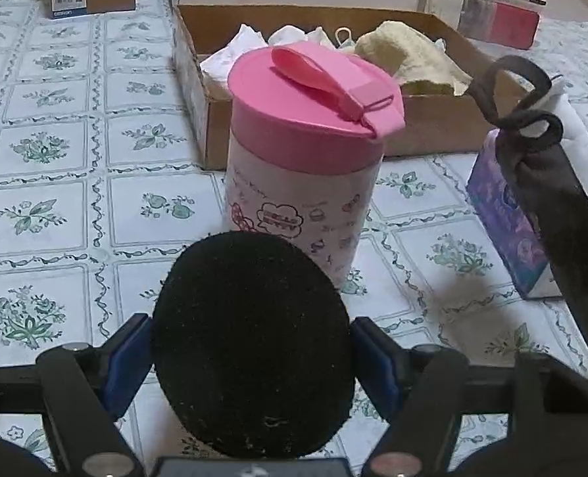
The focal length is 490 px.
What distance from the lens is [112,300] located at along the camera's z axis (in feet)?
0.917

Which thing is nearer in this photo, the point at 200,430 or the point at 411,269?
the point at 200,430

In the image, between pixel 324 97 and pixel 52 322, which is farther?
pixel 52 322

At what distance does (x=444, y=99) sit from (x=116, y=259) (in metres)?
0.301

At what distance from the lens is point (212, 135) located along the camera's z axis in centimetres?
36.2

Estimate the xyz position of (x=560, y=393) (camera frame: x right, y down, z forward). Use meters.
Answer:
(0.053, 0.031, 0.084)

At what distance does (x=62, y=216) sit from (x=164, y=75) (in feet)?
0.756

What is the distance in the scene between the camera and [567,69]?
0.725 metres

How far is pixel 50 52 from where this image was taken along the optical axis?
0.491m

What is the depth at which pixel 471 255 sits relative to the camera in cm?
36.0

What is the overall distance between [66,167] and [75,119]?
0.241 ft

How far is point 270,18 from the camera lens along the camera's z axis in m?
0.518

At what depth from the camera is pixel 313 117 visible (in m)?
0.216

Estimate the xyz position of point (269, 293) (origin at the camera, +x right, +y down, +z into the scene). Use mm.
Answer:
(-7, 15, 136)

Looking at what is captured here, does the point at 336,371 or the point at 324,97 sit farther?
the point at 324,97

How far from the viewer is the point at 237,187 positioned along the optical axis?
261 mm

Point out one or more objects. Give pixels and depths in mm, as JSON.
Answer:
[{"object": "pink-lidded tumbler", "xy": [304, 159], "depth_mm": 227}, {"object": "mask", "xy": [561, 198], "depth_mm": 223}]

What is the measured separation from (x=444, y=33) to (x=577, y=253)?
43.9cm
